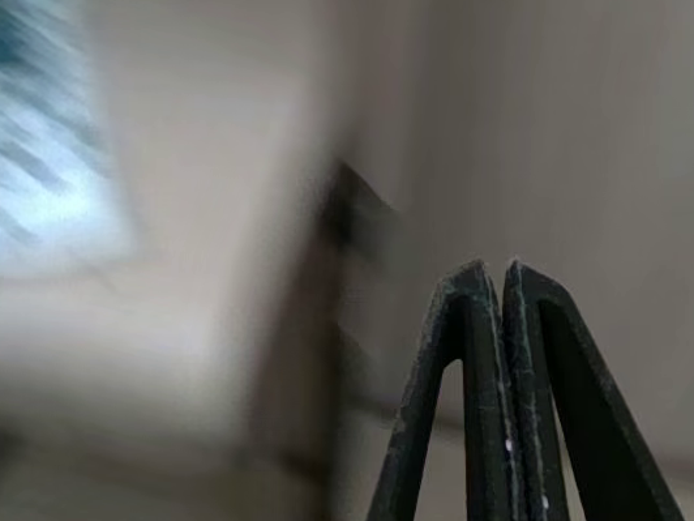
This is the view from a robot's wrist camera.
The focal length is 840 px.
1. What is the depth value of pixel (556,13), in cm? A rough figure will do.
66 cm from the camera.
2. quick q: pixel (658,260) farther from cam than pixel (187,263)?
Yes.
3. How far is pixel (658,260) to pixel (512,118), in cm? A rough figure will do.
Approximately 23 cm.
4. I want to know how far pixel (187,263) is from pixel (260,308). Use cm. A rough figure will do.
About 4 cm apart.
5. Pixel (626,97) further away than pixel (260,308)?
Yes.
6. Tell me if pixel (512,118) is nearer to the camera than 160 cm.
Yes.
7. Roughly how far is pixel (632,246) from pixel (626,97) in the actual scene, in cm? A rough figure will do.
I'd say 18 cm.
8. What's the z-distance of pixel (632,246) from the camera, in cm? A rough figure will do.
Estimated at 83 cm.
